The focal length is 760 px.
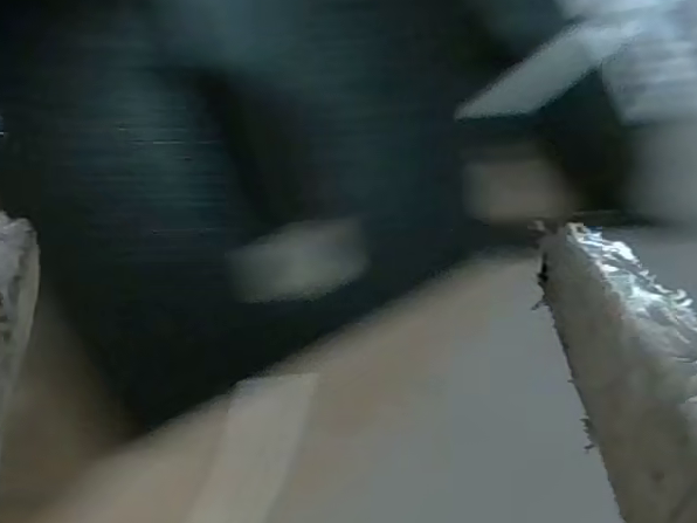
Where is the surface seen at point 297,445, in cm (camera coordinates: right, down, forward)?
(-3.6, 12.5, 50.9)

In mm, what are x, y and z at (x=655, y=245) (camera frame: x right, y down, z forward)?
(185, -9, 498)

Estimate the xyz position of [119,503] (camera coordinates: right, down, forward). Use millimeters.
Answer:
(-144, 153, 454)

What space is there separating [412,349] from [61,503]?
0.817ft

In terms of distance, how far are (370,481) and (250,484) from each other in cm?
9.2

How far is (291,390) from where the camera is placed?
48.5 centimetres

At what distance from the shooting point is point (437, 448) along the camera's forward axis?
525mm

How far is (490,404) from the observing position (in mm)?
517

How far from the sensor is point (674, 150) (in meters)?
0.499

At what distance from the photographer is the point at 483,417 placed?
1.687 feet

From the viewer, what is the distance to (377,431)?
0.543 meters

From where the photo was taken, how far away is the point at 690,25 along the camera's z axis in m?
0.456

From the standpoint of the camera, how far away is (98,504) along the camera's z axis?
17.55 inches

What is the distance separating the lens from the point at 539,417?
490mm
